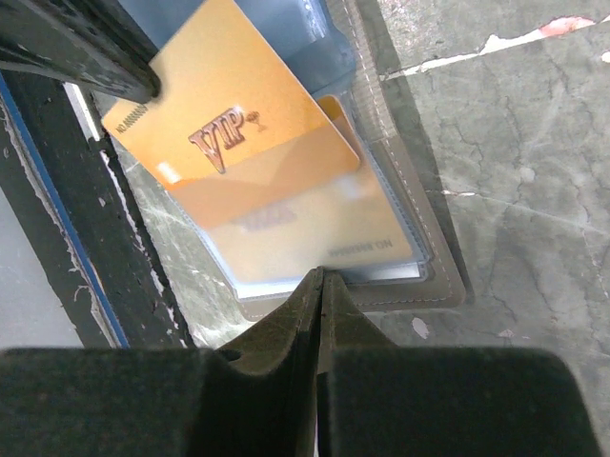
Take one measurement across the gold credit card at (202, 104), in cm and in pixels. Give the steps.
True span ≈ 5.4 cm
Endpoints: (160, 52), (280, 200)
Span in pixels = sqrt((280 - 160)^2 + (200 - 52)^2) = 191 px
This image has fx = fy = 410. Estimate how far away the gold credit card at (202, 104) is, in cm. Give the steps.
Depth = focal length * true span / span in pixels = 410 * 5.4 / 191 = 11.6 cm
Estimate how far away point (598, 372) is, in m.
0.12
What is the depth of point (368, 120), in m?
0.12
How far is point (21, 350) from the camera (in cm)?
3.4
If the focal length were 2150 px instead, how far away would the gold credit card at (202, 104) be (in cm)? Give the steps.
Depth = focal length * true span / span in pixels = 2150 * 5.4 / 191 = 60.8 cm
